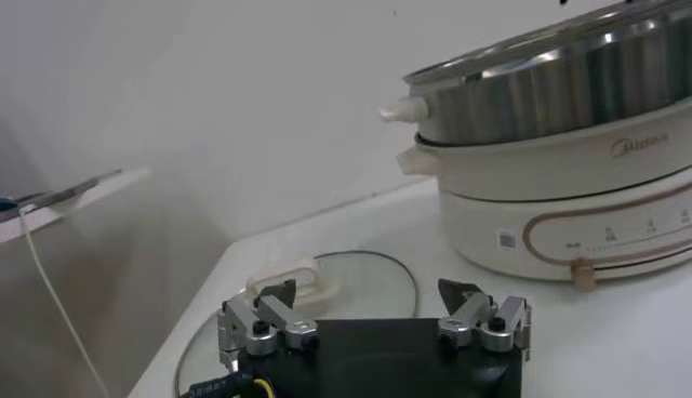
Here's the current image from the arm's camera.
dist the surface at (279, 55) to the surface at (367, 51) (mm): 164
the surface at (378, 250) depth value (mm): 516
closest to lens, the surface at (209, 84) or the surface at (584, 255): surface at (584, 255)
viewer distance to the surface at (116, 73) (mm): 664
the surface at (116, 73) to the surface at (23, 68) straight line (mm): 169
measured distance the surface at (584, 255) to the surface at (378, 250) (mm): 273
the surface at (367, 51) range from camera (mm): 664
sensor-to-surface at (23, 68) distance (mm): 658
